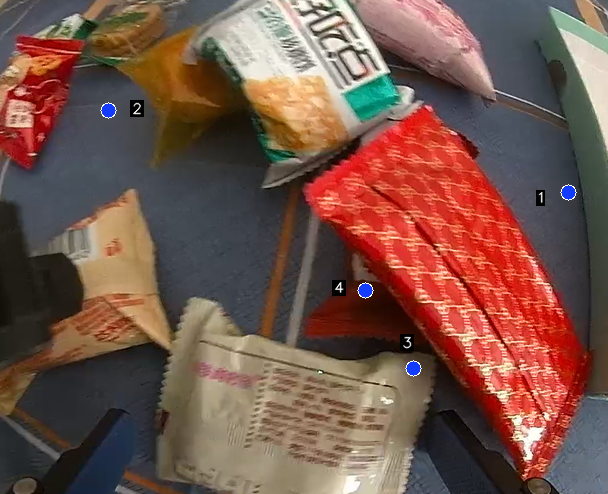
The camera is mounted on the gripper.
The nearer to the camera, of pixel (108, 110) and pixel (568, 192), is pixel (568, 192).
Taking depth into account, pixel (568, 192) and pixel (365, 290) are 95 millimeters apart.
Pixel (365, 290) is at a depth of 94 millimeters.
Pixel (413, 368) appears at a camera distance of 85 millimeters.
